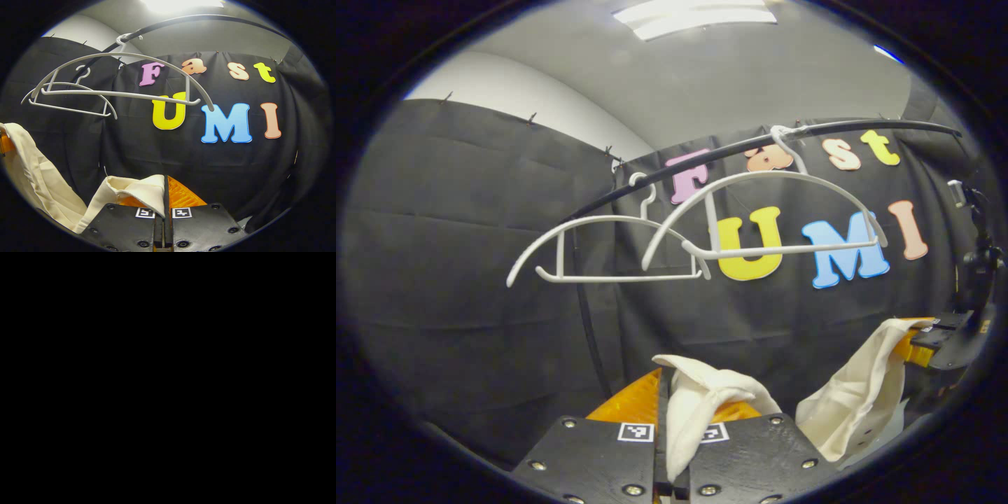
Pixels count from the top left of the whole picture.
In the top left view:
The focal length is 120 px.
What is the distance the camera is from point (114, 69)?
3.373ft

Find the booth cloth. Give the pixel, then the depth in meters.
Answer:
[155, 150], 0.764 meters

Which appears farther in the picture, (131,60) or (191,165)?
(131,60)

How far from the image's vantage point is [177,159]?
2.323 ft

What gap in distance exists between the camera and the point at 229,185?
55.9 cm

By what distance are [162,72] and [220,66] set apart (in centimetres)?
51.6

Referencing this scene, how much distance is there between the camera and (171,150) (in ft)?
2.405

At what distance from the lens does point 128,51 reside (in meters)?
1.738

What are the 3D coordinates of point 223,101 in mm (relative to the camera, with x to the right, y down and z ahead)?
(387, -192, 693)

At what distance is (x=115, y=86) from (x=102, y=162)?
86.8 centimetres

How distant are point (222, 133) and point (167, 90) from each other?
1.783 feet

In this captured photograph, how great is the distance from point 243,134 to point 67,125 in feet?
4.130

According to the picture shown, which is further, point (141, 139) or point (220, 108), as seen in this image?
point (141, 139)

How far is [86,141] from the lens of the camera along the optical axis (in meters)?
0.749

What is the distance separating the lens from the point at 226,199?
1.740 ft

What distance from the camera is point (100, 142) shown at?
0.880 metres

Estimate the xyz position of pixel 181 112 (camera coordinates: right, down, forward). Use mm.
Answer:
(97, -107, 774)
